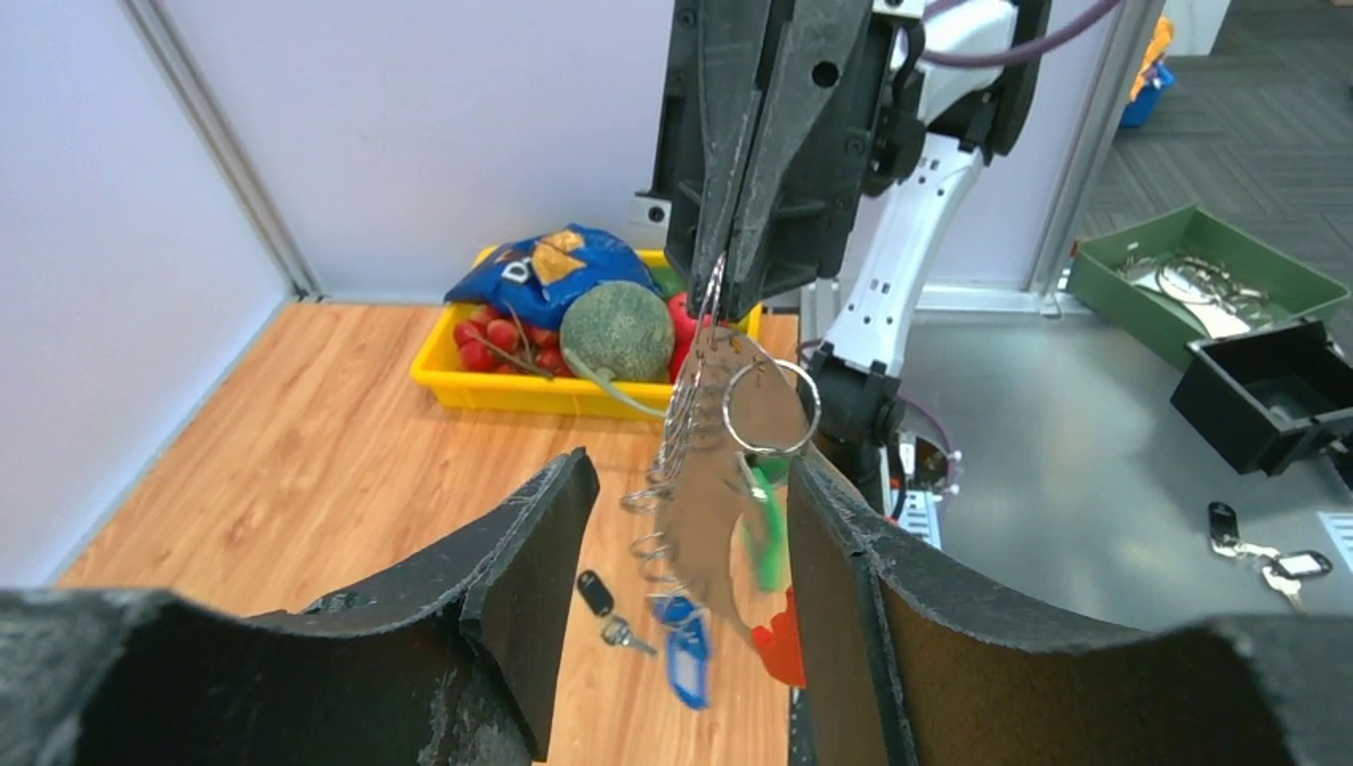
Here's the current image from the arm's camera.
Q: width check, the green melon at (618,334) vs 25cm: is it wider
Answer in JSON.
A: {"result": false}
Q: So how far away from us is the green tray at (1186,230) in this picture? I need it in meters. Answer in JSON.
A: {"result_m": 0.866}
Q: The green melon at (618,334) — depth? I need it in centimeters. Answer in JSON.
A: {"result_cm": 69.2}
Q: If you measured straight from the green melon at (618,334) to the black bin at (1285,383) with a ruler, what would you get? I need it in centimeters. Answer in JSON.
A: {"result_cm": 69.3}
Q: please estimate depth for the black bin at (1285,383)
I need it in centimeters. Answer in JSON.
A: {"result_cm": 70.9}
